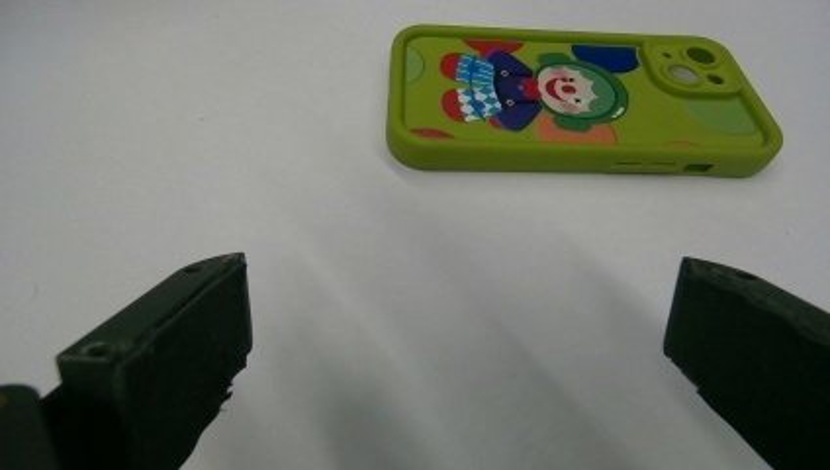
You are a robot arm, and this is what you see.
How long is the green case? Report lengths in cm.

That's around 15.0 centimetres.

